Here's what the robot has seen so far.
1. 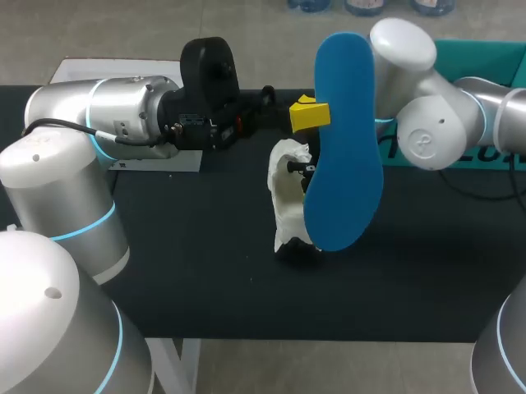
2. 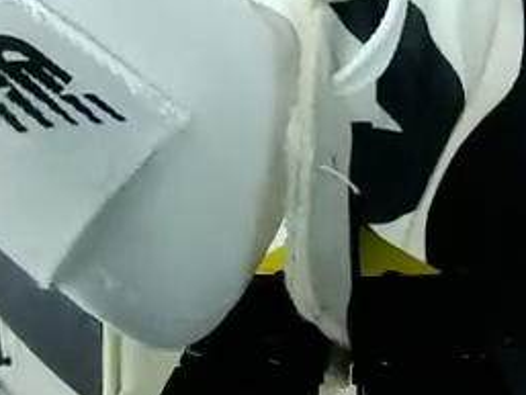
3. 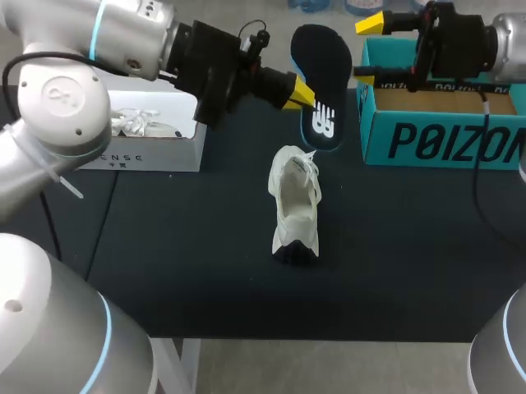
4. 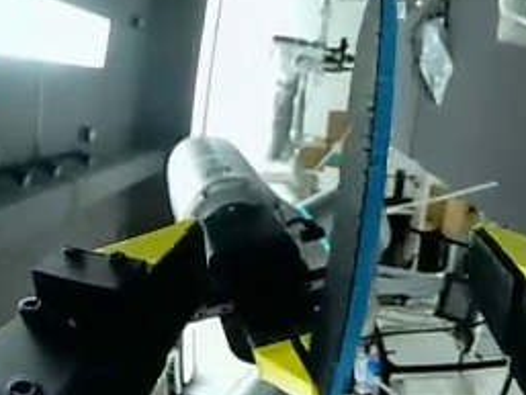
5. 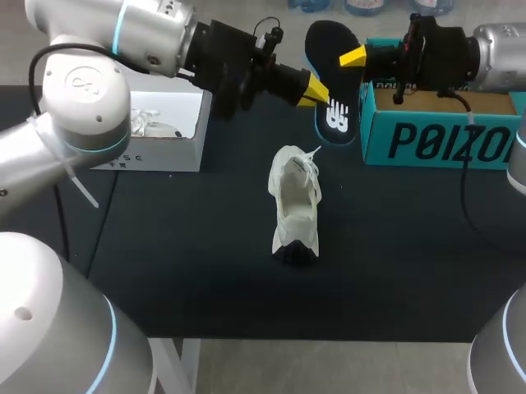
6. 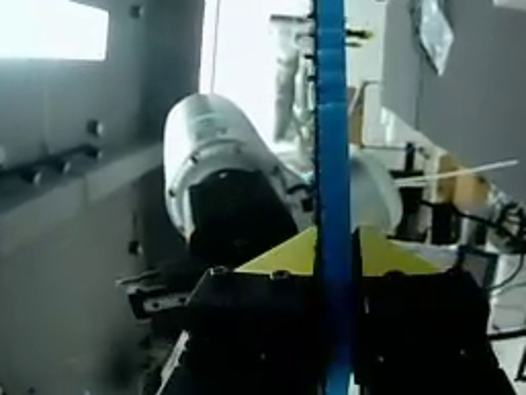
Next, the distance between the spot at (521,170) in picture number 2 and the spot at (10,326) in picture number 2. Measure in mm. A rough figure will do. Roughly 430 mm.
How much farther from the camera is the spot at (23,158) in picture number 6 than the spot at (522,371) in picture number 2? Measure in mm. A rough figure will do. 2783 mm.
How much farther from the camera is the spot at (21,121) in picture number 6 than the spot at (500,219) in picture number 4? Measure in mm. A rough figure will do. 2011 mm.
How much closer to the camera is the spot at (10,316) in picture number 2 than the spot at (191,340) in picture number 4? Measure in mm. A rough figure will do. 5134 mm.
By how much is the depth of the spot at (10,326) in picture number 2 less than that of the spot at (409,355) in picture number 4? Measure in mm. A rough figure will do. 2146 mm.
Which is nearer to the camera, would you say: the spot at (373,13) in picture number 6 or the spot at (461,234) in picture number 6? The spot at (461,234) in picture number 6.
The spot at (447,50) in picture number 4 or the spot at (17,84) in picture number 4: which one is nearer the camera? The spot at (447,50) in picture number 4.
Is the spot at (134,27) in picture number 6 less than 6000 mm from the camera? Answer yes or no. Yes.
